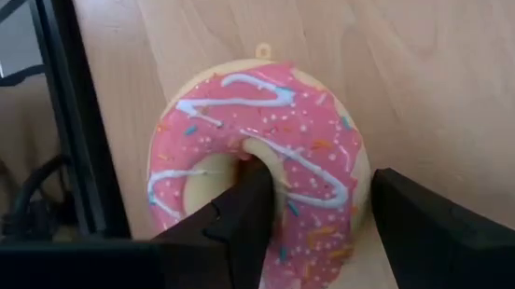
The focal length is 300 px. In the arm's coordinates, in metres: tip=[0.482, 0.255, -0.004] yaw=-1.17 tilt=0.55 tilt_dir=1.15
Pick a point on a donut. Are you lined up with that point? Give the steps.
Donut: pixel (254, 109)
Where the gripper would land: (327, 177)
Gap right in the image: about -0.015 m
Gap up in the image: about 0.023 m
Image right, in the arm's axes = (cos(yaw), sin(yaw)) = (cos(-1.17), sin(-1.17)) = (0.390, -0.921)
Image up, in the arm's axes = (-sin(yaw), cos(yaw)) = (0.921, 0.390)
Move = gap right * image right + gap up * image up = -0.015 * (0.390, -0.921) + 0.023 * (0.921, 0.390) = (0.015, 0.023) m
Target = tip + move = (0.482, 0.255) + (0.015, 0.023) = (0.497, 0.278) m
Distance to move = sqrt(0.015^2 + 0.023^2) = 0.027 m
Lined up (within 0.02 m)? 0.027 >= 0.02, so no
